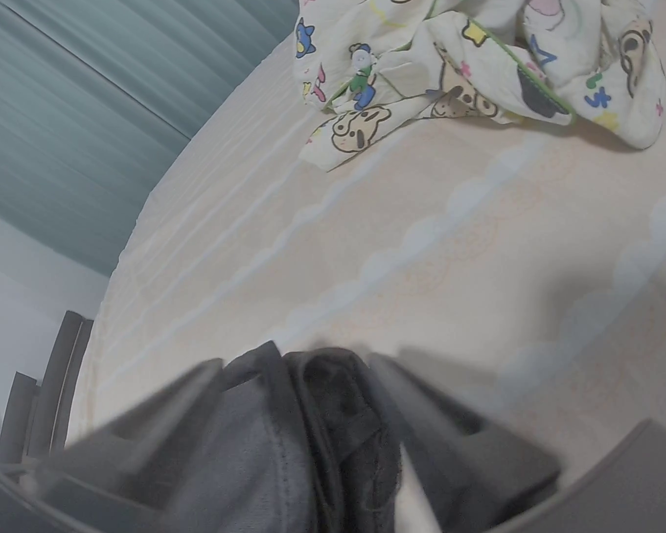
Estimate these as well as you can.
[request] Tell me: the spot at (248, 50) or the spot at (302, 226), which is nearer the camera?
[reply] spot at (302, 226)
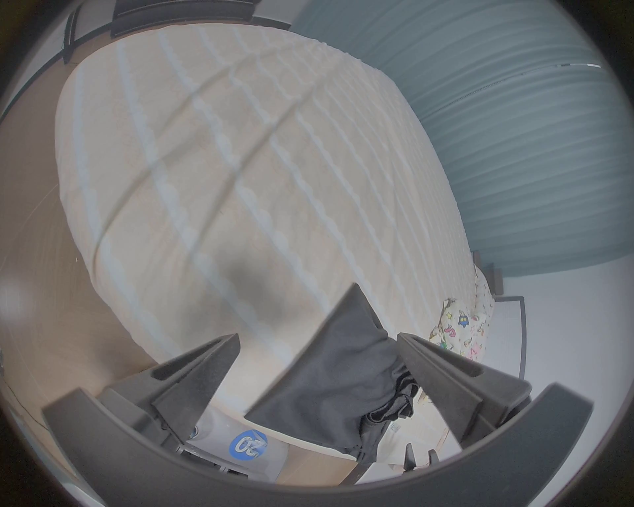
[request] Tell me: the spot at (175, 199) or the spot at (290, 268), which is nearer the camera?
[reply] spot at (175, 199)
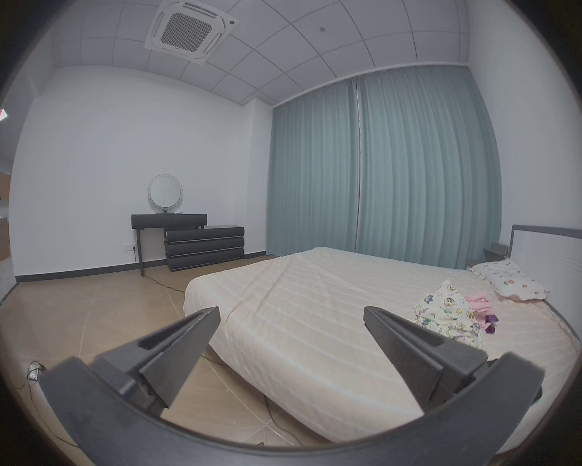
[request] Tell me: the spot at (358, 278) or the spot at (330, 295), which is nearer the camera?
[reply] spot at (330, 295)
